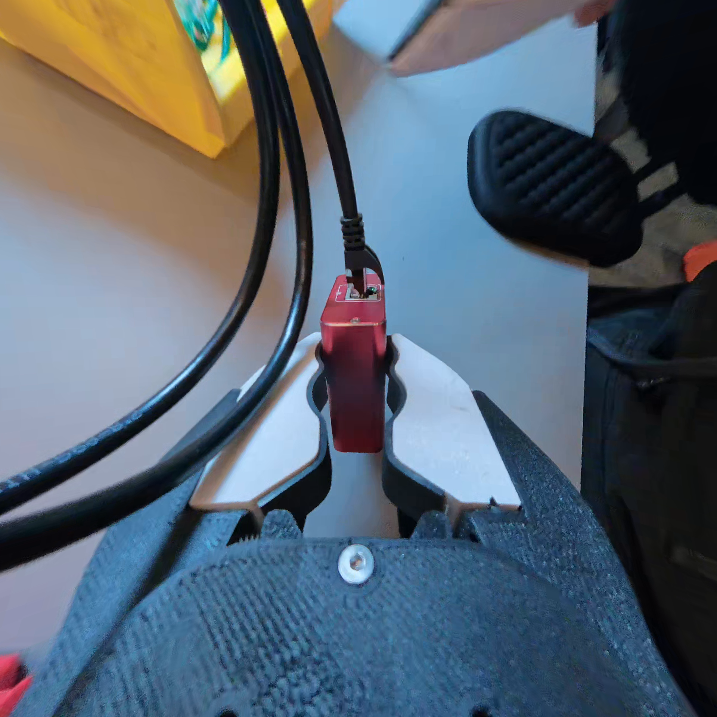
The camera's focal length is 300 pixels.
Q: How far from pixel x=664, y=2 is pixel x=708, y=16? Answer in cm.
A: 1.9cm
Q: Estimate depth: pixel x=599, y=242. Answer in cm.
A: 26.3cm
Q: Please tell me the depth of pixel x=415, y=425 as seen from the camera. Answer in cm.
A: 8.2cm
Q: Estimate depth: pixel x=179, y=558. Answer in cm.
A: 5.4cm
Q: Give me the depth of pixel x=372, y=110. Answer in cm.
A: 25.2cm
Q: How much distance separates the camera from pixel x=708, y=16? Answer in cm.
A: 12.8cm
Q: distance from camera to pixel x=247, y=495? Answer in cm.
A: 6.4cm
